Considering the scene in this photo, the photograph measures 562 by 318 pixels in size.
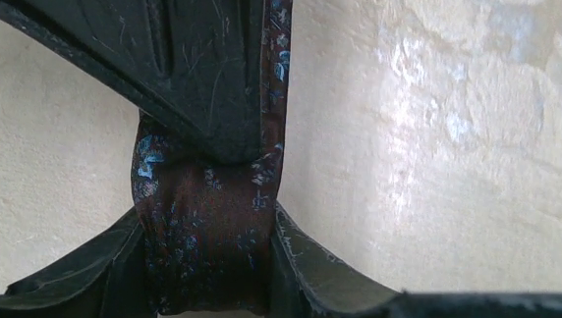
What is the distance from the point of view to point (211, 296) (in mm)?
119

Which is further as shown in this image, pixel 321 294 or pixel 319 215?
pixel 319 215

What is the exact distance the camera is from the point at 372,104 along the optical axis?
0.166 m

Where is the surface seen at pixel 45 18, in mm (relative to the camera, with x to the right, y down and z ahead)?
(-49, -29, 82)

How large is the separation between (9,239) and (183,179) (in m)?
0.085

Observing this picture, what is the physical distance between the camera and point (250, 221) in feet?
0.383

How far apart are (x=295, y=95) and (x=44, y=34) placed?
3.81 inches

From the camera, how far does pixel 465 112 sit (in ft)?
0.552

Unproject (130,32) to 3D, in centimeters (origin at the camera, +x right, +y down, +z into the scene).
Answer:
(-3.2, -2.7, 8.7)

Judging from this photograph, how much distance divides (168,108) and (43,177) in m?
0.084

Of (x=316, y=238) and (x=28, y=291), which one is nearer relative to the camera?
(x=28, y=291)

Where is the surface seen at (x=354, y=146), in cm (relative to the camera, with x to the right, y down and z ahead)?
(2.7, -0.5, 16.4)

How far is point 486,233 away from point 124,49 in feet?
0.469

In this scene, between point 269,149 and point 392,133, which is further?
point 392,133

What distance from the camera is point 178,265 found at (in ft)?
0.376

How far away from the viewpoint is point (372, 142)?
16.4cm

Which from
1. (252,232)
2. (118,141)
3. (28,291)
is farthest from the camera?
(118,141)

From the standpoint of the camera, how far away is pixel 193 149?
0.117 m

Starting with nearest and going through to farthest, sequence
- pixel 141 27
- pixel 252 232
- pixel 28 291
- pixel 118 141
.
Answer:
pixel 28 291 < pixel 141 27 < pixel 252 232 < pixel 118 141

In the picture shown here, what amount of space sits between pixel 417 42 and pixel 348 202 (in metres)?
0.068

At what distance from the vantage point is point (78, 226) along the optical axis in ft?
0.499

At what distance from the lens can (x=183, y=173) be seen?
0.383 feet
